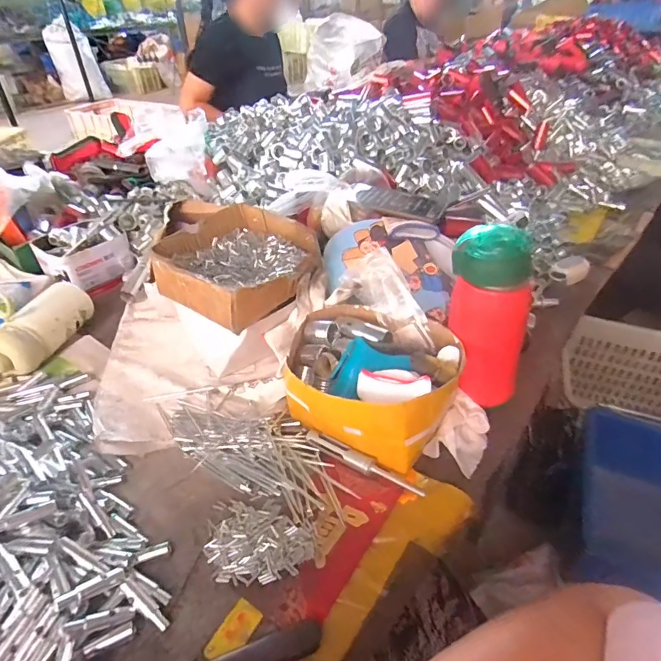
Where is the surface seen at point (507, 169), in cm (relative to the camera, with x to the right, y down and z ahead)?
(39.2, -35.8, 96.4)

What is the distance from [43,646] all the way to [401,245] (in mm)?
570

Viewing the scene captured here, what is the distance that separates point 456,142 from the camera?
94.3 centimetres

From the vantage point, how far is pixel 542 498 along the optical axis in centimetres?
86.5

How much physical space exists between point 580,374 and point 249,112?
1.104 m

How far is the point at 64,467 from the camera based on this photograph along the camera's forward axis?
1.399 feet

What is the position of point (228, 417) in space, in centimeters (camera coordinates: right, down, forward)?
(-11.7, 10.1, 50.0)

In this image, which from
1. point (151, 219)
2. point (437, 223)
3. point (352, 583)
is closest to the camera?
point (352, 583)

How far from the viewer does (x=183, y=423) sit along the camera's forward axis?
0.504 m

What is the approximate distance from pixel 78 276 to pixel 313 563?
1.894ft

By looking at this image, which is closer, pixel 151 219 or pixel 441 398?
pixel 441 398

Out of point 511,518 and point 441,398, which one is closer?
point 441,398

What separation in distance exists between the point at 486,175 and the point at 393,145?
19.3 cm

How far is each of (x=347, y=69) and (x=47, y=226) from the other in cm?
184.2

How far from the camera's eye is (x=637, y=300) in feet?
3.881

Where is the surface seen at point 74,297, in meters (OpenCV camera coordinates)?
(-0.371, -0.048, 0.628)

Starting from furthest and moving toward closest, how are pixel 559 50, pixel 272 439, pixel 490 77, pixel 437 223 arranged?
pixel 559 50 > pixel 490 77 > pixel 437 223 > pixel 272 439

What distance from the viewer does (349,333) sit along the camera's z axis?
1.665 ft

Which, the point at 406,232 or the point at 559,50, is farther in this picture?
the point at 559,50

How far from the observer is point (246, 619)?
0.346m

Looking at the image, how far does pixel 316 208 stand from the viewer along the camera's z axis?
681 millimetres

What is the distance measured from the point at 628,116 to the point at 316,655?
185.0 centimetres

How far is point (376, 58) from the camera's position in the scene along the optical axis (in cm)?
225.3
